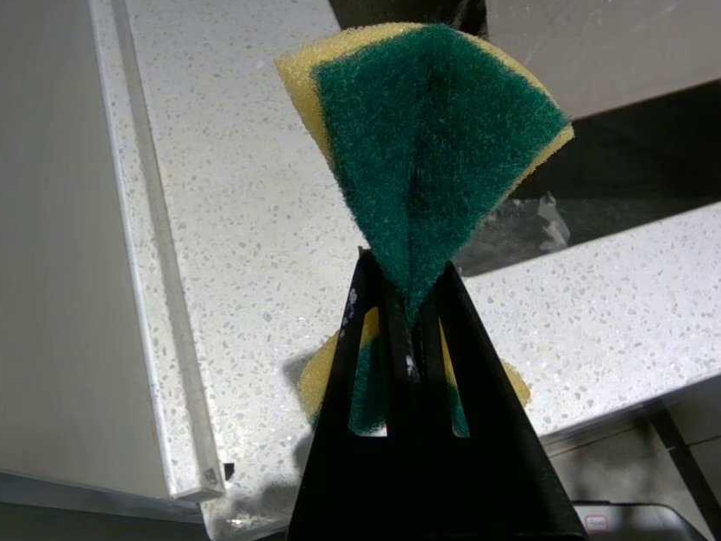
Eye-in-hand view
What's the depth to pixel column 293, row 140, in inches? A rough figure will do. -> 15
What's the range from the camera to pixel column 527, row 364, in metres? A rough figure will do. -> 0.30
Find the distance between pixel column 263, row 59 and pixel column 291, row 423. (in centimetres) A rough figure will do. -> 27
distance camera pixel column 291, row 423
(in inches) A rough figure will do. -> 12
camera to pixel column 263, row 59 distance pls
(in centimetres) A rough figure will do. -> 42
